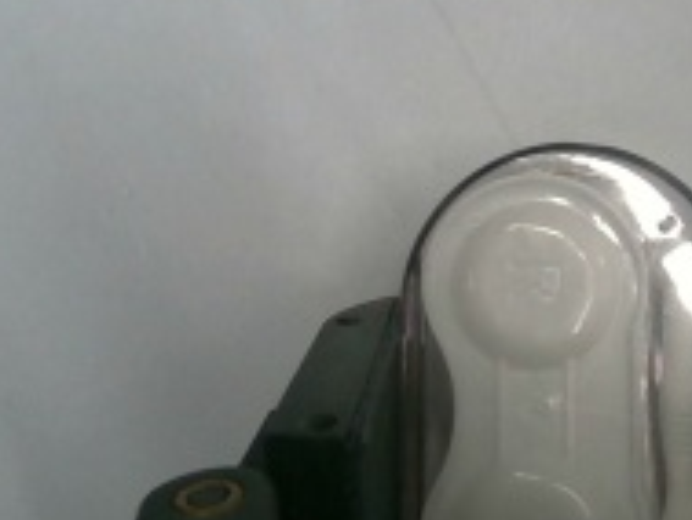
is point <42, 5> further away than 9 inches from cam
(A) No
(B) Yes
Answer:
A
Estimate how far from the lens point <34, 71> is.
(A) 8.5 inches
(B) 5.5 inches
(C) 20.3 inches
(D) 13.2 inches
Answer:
B
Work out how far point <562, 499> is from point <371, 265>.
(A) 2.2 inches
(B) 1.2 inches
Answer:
A
